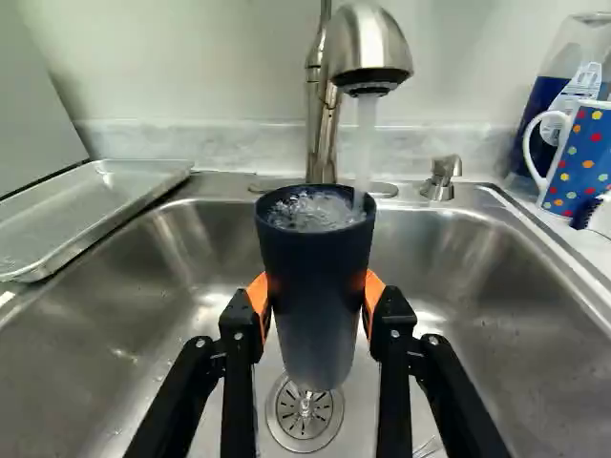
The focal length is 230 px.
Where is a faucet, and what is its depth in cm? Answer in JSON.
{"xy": [368, 52], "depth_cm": 12.7}
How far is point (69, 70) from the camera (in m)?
0.406
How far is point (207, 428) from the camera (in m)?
0.289
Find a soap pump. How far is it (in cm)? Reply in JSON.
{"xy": [440, 179], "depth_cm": 35.6}
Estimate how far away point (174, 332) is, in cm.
38.0
